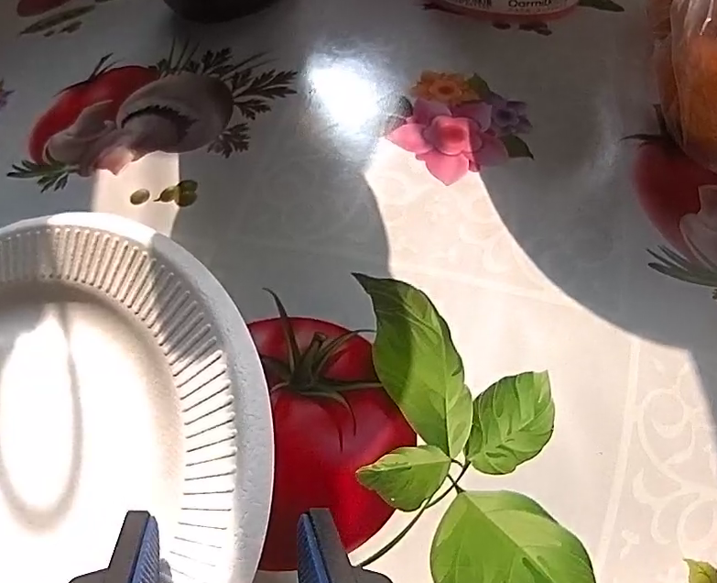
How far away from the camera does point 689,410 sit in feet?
0.436

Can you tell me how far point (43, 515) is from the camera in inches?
5.08

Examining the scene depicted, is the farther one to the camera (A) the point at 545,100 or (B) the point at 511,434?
(A) the point at 545,100

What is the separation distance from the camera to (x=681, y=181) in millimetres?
171

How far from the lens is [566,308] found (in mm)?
151

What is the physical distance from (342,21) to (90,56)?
128 mm

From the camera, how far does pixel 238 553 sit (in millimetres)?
107

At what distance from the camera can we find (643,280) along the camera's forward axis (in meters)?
0.154

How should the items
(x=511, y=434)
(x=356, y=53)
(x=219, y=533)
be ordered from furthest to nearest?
1. (x=356, y=53)
2. (x=511, y=434)
3. (x=219, y=533)

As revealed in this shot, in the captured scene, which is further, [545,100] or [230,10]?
[230,10]

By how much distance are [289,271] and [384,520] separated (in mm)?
76

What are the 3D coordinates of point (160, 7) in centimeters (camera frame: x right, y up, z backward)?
(-9.5, 15.7, -26.4)

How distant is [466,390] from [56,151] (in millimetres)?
189

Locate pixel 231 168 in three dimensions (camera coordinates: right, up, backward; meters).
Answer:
(-0.042, 0.043, -0.189)

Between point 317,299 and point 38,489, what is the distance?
0.320 ft

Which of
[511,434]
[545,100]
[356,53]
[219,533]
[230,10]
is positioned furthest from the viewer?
[230,10]

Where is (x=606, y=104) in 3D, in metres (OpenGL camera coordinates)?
(0.097, 0.072, -0.192)

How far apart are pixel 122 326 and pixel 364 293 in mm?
71

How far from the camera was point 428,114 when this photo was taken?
0.636ft

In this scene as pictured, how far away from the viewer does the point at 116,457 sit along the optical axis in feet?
0.447

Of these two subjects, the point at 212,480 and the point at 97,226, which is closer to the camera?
the point at 212,480

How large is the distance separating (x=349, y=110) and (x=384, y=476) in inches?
5.06

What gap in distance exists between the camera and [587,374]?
0.141 meters
